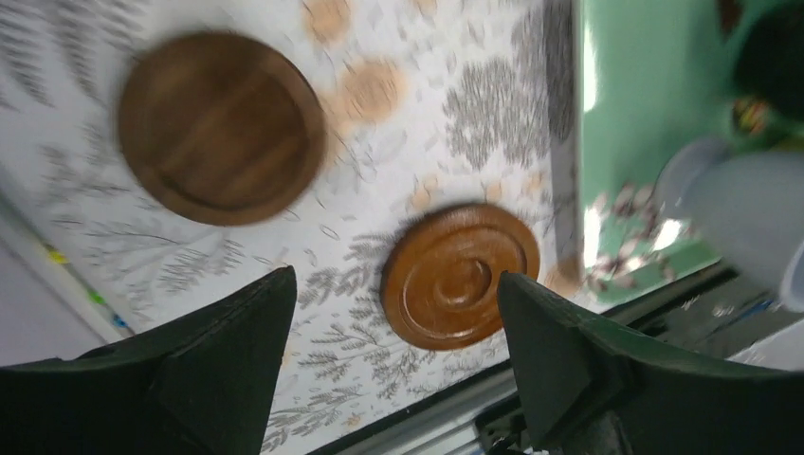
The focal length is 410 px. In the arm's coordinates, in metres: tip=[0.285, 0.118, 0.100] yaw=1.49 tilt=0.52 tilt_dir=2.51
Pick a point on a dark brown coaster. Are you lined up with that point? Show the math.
Dark brown coaster: pixel (222, 130)
Going straight down, the gripper lands at: (354, 201)
Error right in the picture ≈ -0.061 m
Error up in the picture ≈ 0.044 m
Picture right, in the arm's axes = (cos(yaw), sin(yaw)) = (cos(1.49), sin(1.49)) = (0.081, 0.997)
Picture up, in the arm's axes = (-sin(yaw), cos(yaw)) = (-0.997, 0.081)
Move = error right × picture right + error up × picture up = -0.061 × (0.081, 0.997) + 0.044 × (-0.997, 0.081) = (-0.049, -0.057) m
Goal = tip + move = (0.285, 0.118) + (-0.049, -0.057) = (0.236, 0.061) m
Distance to move = √((-0.049)² + (-0.057)²) = 0.075 m
Lined up (within 0.02 m)? 0.075 ≥ 0.02, so no
